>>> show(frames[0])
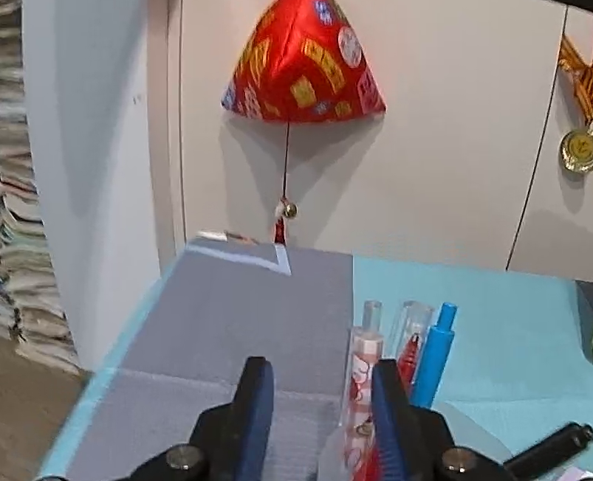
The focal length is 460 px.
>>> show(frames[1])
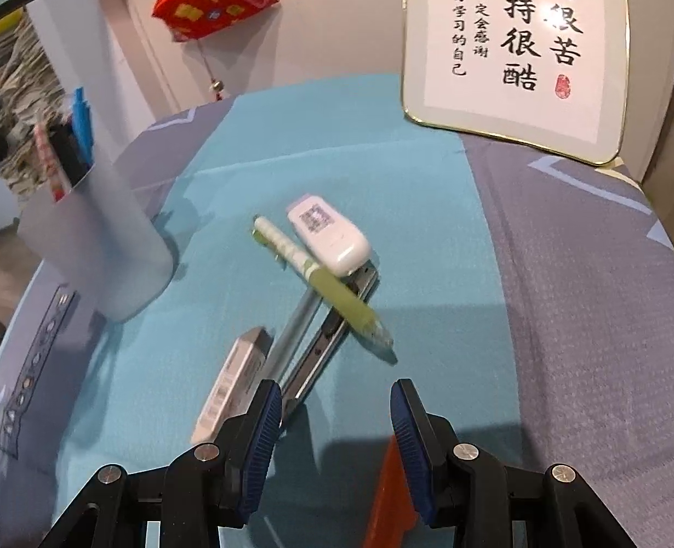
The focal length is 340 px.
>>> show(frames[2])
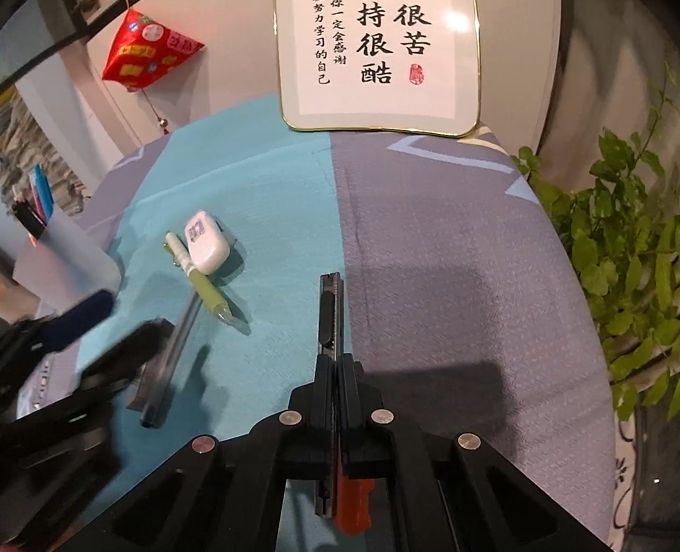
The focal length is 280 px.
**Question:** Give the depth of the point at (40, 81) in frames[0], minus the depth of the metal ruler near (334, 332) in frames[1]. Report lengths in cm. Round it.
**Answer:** 42

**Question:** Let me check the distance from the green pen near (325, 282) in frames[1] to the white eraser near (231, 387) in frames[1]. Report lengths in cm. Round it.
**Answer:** 6

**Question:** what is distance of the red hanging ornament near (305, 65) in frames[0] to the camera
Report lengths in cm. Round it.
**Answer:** 44

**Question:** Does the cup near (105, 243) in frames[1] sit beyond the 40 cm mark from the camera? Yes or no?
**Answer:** no

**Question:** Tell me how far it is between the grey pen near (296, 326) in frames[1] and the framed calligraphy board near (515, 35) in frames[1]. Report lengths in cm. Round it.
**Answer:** 27

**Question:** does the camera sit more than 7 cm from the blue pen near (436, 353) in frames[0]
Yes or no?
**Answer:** yes

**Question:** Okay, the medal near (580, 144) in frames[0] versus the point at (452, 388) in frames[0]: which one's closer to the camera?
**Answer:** point at (452, 388) in frames[0]

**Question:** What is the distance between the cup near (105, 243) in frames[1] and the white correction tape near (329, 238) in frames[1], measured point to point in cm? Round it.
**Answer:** 13

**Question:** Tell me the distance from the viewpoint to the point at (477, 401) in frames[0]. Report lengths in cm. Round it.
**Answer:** 29

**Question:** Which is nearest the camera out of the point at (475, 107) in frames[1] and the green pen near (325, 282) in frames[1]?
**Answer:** green pen near (325, 282) in frames[1]

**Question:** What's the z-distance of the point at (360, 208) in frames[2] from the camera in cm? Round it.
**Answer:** 19

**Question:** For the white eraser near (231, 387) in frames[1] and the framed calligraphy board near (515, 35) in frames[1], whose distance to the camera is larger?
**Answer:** framed calligraphy board

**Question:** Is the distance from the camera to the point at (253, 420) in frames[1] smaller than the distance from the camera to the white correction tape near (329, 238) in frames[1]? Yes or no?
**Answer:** yes

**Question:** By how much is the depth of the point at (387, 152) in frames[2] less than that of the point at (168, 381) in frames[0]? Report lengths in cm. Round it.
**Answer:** 8

